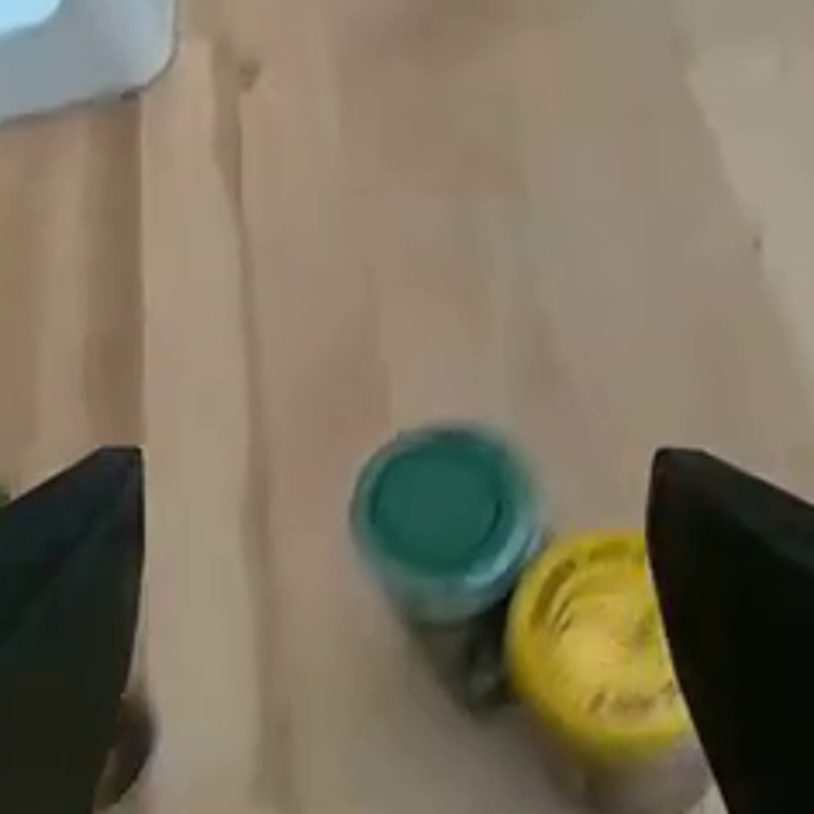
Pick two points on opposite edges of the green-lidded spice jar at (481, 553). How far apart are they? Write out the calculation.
Actual size ~ 3.8 cm
Opposite edges: (392, 598), (540, 524)
Apparent size = sqrt((540 - 392)**2 + (598 - 524)**2) = 165 px
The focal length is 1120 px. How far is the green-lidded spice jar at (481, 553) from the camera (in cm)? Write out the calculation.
Depth = focal length * actual size / apparent size = 1120 * 3.8 / 165 = 25.8 cm
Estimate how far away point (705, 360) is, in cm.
38.3
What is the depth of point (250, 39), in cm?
53.3
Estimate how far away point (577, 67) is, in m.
0.470
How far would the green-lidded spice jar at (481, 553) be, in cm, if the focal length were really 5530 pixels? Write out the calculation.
Depth = focal length * actual size / apparent size = 5530 * 3.8 / 165 = 127.4 cm
